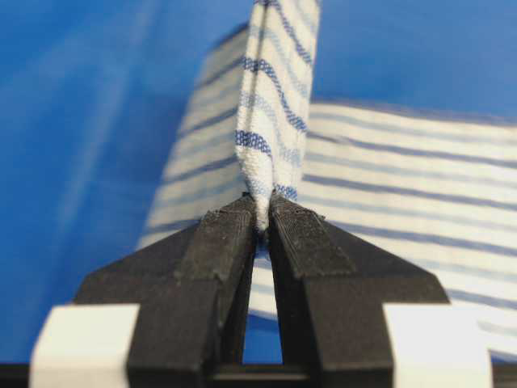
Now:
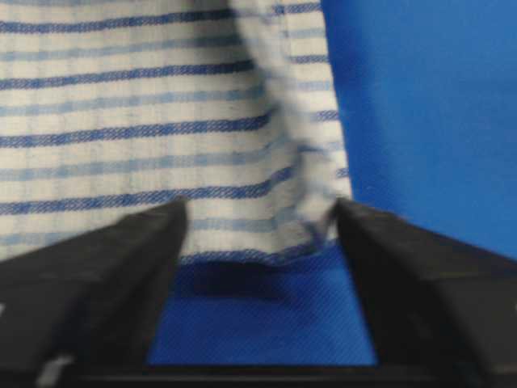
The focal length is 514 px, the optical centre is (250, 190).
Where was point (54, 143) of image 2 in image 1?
[386, 238]
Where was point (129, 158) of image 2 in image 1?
[447, 263]
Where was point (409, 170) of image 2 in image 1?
out of view
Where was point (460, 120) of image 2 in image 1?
out of view
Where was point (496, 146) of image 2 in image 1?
out of view
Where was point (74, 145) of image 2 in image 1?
[402, 243]
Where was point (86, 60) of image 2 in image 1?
[411, 176]
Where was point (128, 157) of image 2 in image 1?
[446, 263]
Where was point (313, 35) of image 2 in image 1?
out of view
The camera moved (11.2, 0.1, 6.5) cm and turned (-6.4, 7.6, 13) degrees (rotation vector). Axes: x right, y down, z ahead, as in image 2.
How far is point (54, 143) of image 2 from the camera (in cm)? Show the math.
In image 1: (386, 238)
Lens distortion: small
Without the rotation = (386, 238) rotated by (6.4, -7.6, -13) degrees = (316, 157)
Parallax in x = 316 − 54 = 262 px
Pixels from centre = 316 − 250 = 66 px
Depth = (focal length × move right − pixels from centre × move ahead) / parallax = (514 × 11.2 − 66 × 6.5) / 262 = (5756.8 − 429) / 262 = 5327.8 / 262 = 20.3 cm
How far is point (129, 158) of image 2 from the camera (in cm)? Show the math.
In image 1: (447, 263)
Lens distortion: small
Without the rotation = (447, 263) rotated by (6.4, -7.6, -13) degrees = (376, 167)
Parallax in x = 376 − 129 = 247 px
Pixels from centre = 376 − 250 = 126 px
Depth = (focal length × move right − pixels from centre × move ahead) / parallax = (514 × 11.2 − 126 × 6.5) / 247 = (5756.8 − 819) / 247 = 4937.8 / 247 = 20.0 cm
